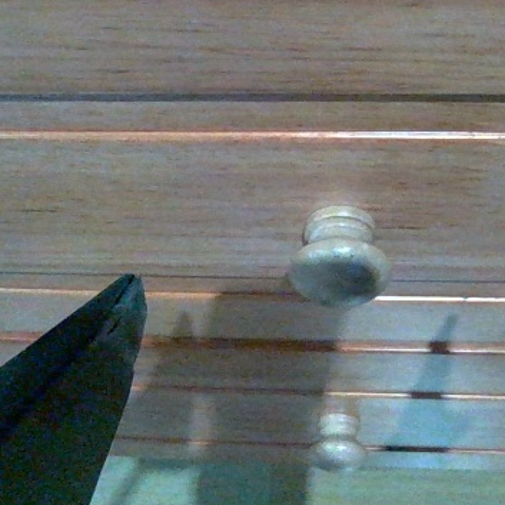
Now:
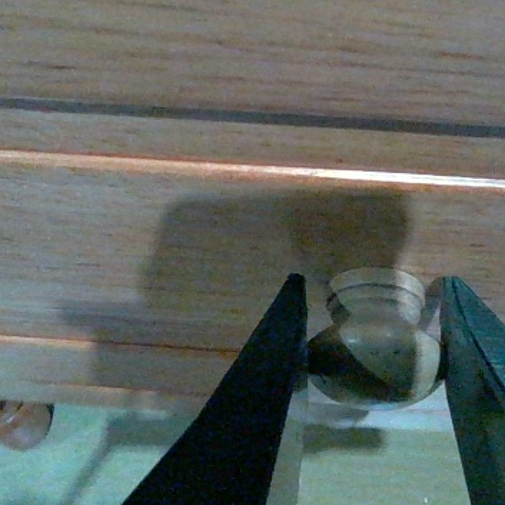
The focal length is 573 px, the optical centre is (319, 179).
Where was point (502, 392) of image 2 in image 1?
on the gripper
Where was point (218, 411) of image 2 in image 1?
on the gripper
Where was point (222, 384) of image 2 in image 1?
on the gripper
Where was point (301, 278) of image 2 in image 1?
on the gripper
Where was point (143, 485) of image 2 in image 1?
on the gripper
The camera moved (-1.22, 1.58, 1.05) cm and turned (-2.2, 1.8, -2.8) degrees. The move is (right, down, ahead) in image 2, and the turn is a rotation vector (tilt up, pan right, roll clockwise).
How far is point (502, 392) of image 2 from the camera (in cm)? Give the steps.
In image 1: it moves with the camera, so can't triangulate
Estimated depth ≈ 7.1 cm
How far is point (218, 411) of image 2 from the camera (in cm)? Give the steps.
In image 1: it moves with the camera, so can't triangulate
Estimated depth ≈ 6.8 cm
